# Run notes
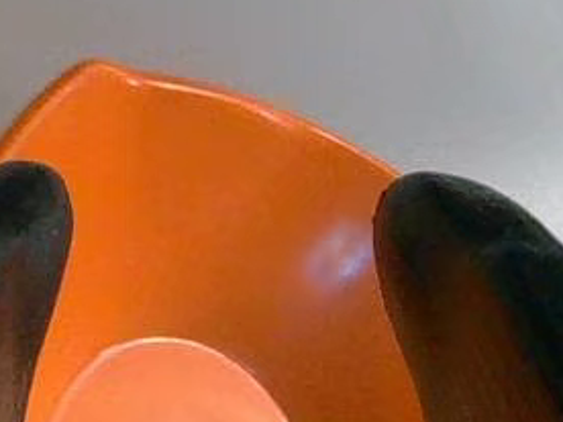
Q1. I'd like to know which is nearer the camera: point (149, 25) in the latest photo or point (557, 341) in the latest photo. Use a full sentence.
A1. Of the two, point (149, 25) in the latest photo and point (557, 341) in the latest photo, the one nearest the camera is point (557, 341) in the latest photo.

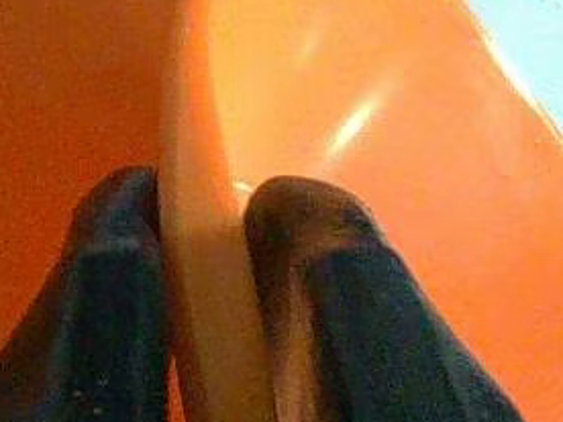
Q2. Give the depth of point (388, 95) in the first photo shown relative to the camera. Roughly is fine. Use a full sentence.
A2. Point (388, 95) in the first photo shown sits 369 millimeters from the camera.

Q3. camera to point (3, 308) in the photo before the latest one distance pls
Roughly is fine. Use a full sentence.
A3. The range from the camera to point (3, 308) in the photo before the latest one is 71 millimeters.

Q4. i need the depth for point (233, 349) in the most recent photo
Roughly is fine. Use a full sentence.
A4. The camera is separated from point (233, 349) in the most recent photo by 80 millimeters.

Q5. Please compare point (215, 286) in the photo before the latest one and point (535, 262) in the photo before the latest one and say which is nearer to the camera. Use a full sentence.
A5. Of point (535, 262) in the photo before the latest one and point (215, 286) in the photo before the latest one, the one nearer the lens is point (535, 262) in the photo before the latest one.

